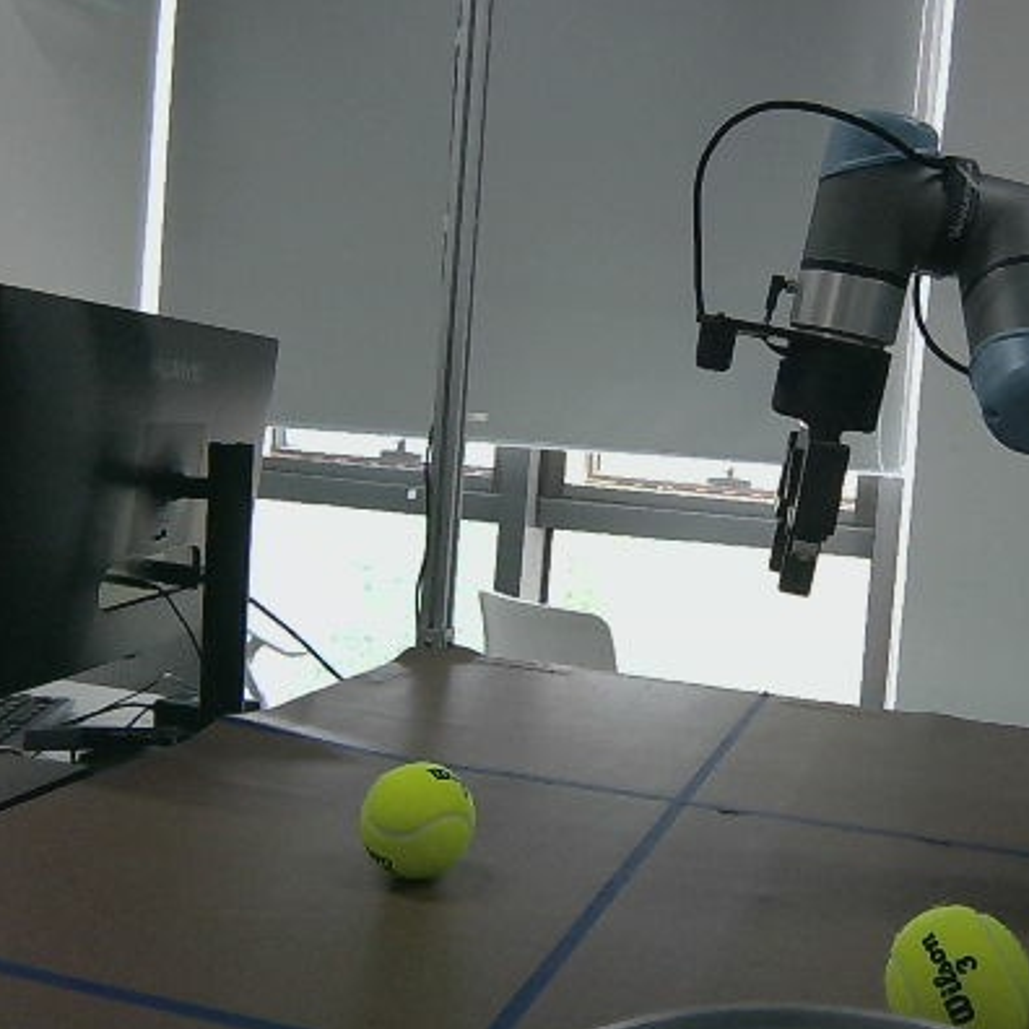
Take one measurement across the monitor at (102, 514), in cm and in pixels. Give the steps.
Actual size ≈ 32.0 cm
Edge pixels: (80, 674), (132, 309)
Apparent size = √((132 - 80)² + (674 - 309)²) = 369 px
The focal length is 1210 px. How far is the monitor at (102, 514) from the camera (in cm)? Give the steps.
Depth = focal length × actual size / apparent size = 1210 × 32.0 / 369 = 104.9 cm
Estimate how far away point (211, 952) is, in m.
0.614
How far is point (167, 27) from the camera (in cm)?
283.8
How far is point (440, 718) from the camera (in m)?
1.090
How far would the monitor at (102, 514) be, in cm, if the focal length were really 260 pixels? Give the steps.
Depth = focal length × actual size / apparent size = 260 × 32.0 / 369 = 22.5 cm
